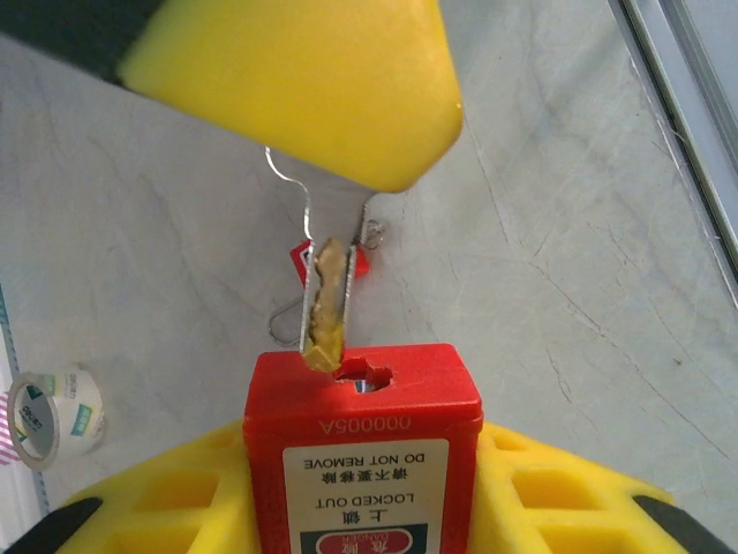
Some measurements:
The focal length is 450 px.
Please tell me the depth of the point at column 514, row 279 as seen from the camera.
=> 27.3 centimetres from the camera.
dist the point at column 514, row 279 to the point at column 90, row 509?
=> 25.0 centimetres
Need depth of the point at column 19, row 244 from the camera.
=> It's roughly 55.2 centimetres from the lens.
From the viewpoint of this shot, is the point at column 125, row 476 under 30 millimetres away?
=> no
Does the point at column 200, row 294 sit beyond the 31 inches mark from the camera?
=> no
